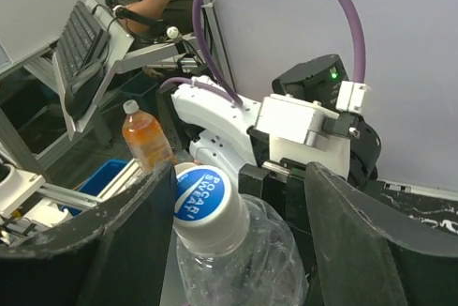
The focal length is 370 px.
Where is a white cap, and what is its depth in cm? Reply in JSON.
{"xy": [212, 218], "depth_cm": 14.1}
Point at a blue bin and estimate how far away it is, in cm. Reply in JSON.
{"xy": [95, 184], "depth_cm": 152.0}
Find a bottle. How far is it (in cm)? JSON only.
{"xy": [239, 259], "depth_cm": 16.7}
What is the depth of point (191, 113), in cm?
52.9
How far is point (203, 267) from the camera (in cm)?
16.6
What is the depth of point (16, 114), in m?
2.472
